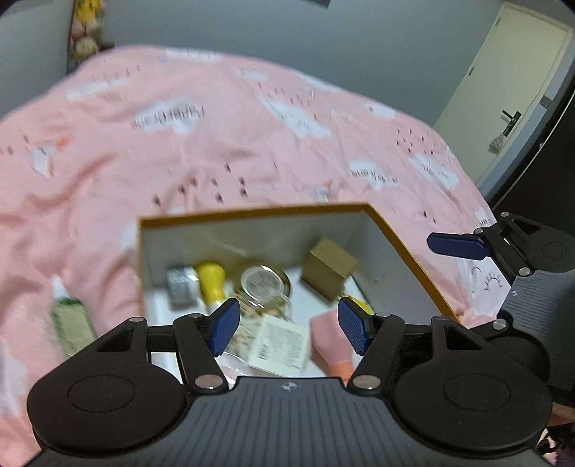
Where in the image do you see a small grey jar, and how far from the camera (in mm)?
[179,283], 285 mm

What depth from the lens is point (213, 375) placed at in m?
0.063

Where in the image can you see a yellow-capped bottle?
(212, 280)

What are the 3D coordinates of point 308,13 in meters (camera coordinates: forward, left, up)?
(1.393, -0.133, 1.599)

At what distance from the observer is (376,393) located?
0.181 ft

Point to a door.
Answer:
[503, 83]

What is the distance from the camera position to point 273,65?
103.1 centimetres

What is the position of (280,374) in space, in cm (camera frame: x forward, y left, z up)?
(24.9, 0.9, -13.7)

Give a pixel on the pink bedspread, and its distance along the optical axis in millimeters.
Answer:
(215, 143), 486 millimeters

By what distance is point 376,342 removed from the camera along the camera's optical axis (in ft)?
0.275

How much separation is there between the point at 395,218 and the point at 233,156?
32.1 cm

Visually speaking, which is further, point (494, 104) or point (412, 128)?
point (494, 104)

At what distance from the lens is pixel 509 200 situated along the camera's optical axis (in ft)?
5.018

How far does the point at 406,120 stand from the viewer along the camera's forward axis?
1.009m

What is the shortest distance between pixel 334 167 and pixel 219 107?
0.987 ft

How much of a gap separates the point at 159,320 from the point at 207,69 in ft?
2.109

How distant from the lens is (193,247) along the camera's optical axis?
293mm

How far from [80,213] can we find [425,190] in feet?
2.705

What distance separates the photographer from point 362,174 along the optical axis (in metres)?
0.644

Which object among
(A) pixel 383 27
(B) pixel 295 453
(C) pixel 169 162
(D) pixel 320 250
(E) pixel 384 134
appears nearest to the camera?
(B) pixel 295 453

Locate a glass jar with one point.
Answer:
(264, 283)

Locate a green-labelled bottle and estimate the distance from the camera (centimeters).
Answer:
(68, 319), 20.9 centimeters

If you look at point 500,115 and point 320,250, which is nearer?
point 320,250
